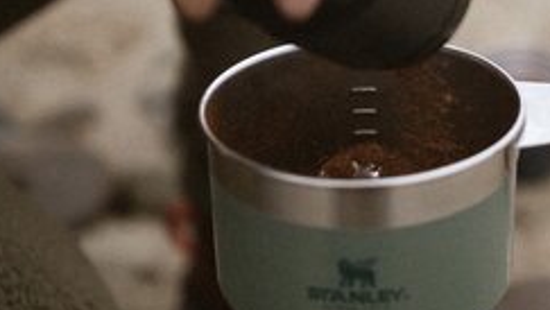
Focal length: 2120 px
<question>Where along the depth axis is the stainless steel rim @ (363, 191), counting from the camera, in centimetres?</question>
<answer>It's roughly 66.4 cm from the lens.</answer>
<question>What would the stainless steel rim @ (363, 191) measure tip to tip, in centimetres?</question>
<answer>Best guess, 9.5 cm.</answer>
